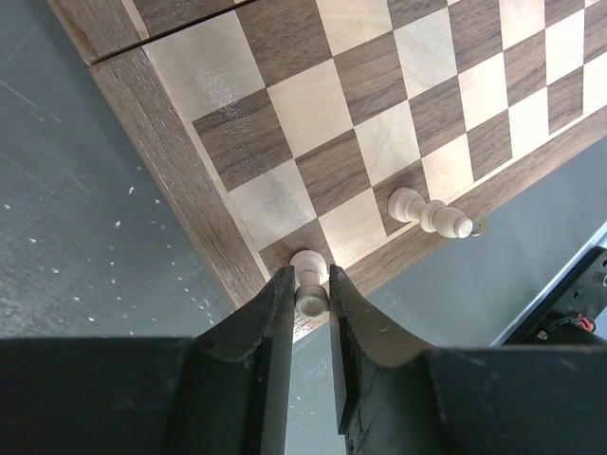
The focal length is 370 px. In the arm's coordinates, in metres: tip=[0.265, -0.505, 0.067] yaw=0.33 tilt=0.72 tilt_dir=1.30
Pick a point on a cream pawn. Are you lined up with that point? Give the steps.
Cream pawn: pixel (307, 263)
Spot straight below the gripper: (310, 275)
Offset right in the picture ~ 0.003 m
Offset up in the picture ~ 0.000 m
Picture right, in the arm's axes = (cos(yaw), sin(yaw)) = (cos(0.33), sin(0.33)) = (0.946, 0.324)
Picture up, in the arm's axes = (-sin(yaw), cos(yaw)) = (-0.324, 0.946)
Move = offset right * picture right + offset up * picture up = 0.003 * (0.946, 0.324) + 0.000 * (-0.324, 0.946) = (0.003, 0.001) m
Goal = tip + move = (0.265, -0.505) + (0.003, 0.001) = (0.268, -0.504) m
Distance to move = sqrt(0.003**2 + 0.001**2) = 0.003 m
Lined up (within 0.02 m)? 0.003 < 0.02, so yes
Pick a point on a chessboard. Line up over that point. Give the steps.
Chessboard: pixel (313, 105)
Spot straight below the gripper: (310, 275)
Offset right in the picture ~ 0.010 m
Offset up in the picture ~ 0.065 m
Picture right, in the arm's axes = (cos(yaw), sin(yaw)) = (cos(0.33), sin(0.33)) = (0.946, 0.324)
Picture up, in the arm's axes = (-sin(yaw), cos(yaw)) = (-0.324, 0.946)
Move = offset right * picture right + offset up * picture up = 0.010 * (0.946, 0.324) + 0.065 * (-0.324, 0.946) = (-0.012, 0.065) m
Goal = tip + move = (0.265, -0.505) + (-0.012, 0.065) = (0.253, -0.440) m
Distance to move = sqrt((-0.012)**2 + 0.065**2) = 0.066 m
Lined up to begin with (within 0.02 m)? 0.066 >= 0.02, so no
